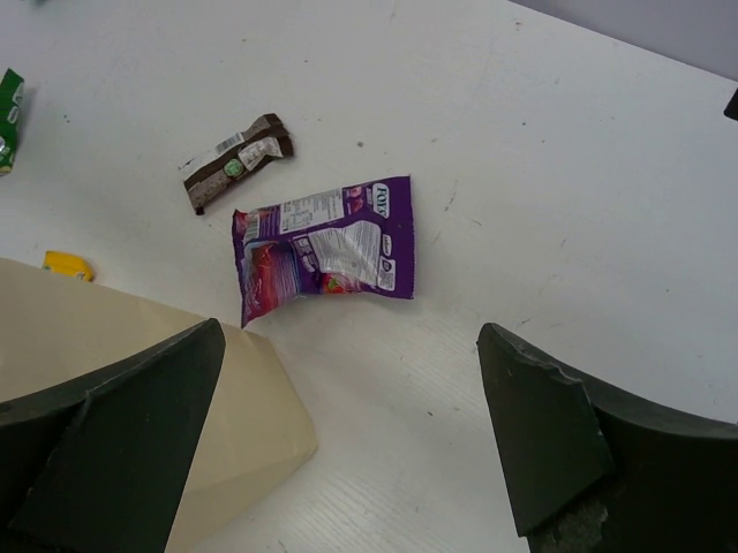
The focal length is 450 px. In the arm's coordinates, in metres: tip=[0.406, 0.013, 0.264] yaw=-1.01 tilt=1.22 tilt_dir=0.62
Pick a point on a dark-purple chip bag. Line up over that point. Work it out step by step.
Dark-purple chip bag: at (344, 241)
Where the gripper would land: (409, 395)
Gap right in the picture ≈ -0.046 m
Gap up in the picture ≈ 0.118 m
Picture right, in the arm's axes = (cos(yaw), sin(yaw)) = (cos(-1.01), sin(-1.01)) = (0.532, -0.847)
Picture up, in the arm's axes = (-sin(yaw), cos(yaw)) = (0.847, 0.532)
Move = gap right × picture right + gap up × picture up = -0.046 × (0.532, -0.847) + 0.118 × (0.847, 0.532) = (0.075, 0.102) m
Goal = tip + move = (0.406, 0.013) + (0.075, 0.102) = (0.481, 0.115) m
Distance to move = √(0.075² + 0.102²) = 0.127 m
Lined up before moving (within 0.02 m)? 0.127 ≥ 0.02, so no
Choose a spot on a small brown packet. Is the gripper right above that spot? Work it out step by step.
Small brown packet: at (249, 150)
Where the gripper would land: (409, 395)
Gap right in the picture ≈ -0.152 m
Gap up in the picture ≈ 0.236 m
Picture right, in the arm's axes = (cos(yaw), sin(yaw)) = (cos(-1.01), sin(-1.01)) = (0.532, -0.847)
Picture up, in the arm's axes = (-sin(yaw), cos(yaw)) = (0.847, 0.532)
Move = gap right × picture right + gap up × picture up = -0.152 × (0.532, -0.847) + 0.236 × (0.847, 0.532) = (0.119, 0.254) m
Goal = tip + move = (0.406, 0.013) + (0.119, 0.254) = (0.525, 0.267) m
Distance to move = √(0.119² + 0.254²) = 0.280 m
Lined up (within 0.02 m)? 0.280 ≥ 0.02, so no
